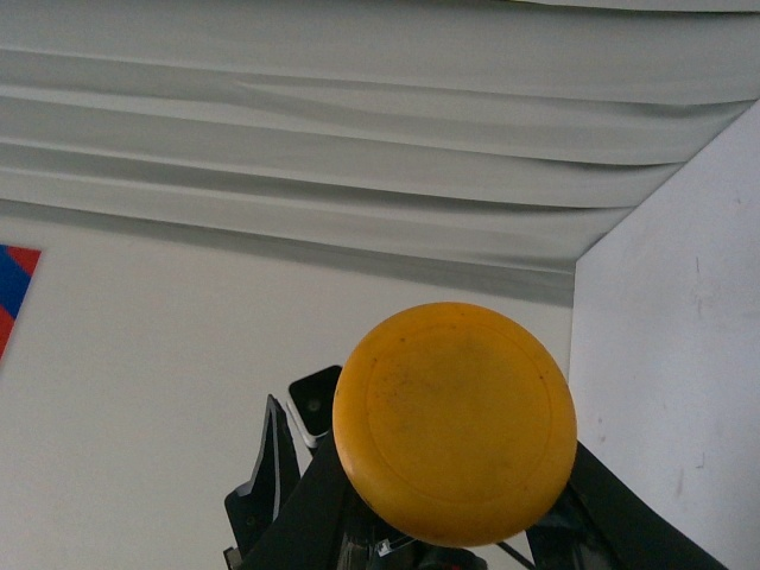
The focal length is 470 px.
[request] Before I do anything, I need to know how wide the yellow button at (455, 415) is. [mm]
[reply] To grasp the yellow button at (455, 415), the gripper must open about 35 mm.
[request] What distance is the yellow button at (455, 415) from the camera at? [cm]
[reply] From the viewpoint of this photo, the yellow button at (455, 415) is 6.7 cm away.
